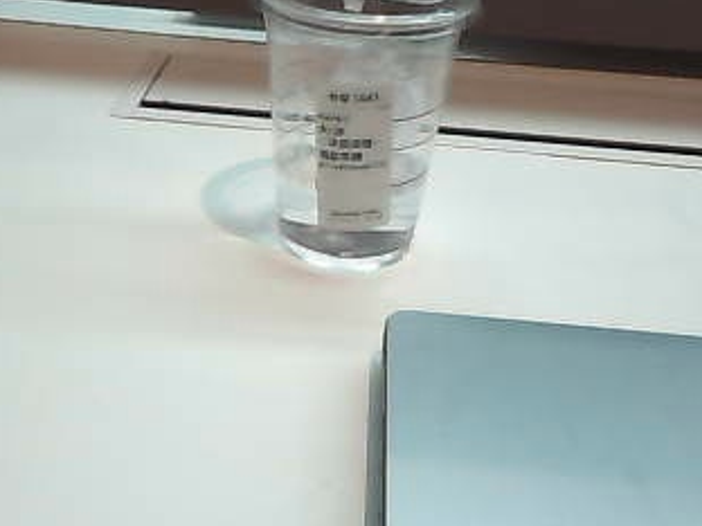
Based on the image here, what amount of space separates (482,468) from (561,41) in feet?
1.46

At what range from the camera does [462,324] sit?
396 mm

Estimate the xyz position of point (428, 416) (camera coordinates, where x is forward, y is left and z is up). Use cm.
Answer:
(34.8, -2.6, -5.2)

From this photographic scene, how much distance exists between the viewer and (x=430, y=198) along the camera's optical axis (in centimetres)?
53.1

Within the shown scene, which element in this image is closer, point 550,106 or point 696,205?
point 696,205

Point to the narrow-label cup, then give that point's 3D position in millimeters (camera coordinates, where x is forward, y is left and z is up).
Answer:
(361, 106), at (414, -4, 64)

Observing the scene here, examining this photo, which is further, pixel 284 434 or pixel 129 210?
pixel 129 210

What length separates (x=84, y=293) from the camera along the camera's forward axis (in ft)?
1.40

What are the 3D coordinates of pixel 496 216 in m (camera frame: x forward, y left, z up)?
(0.521, -0.073, 0.024)

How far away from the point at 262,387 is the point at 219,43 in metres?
0.40

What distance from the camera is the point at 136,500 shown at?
12.92 inches

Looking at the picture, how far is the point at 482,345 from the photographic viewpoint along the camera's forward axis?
38.7cm

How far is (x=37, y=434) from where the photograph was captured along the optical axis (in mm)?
351

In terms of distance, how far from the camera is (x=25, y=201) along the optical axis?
1.628 ft

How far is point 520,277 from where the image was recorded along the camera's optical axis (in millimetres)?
469

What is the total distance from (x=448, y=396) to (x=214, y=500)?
3.46 inches

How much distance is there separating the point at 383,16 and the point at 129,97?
0.885ft

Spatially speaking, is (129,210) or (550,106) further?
(550,106)
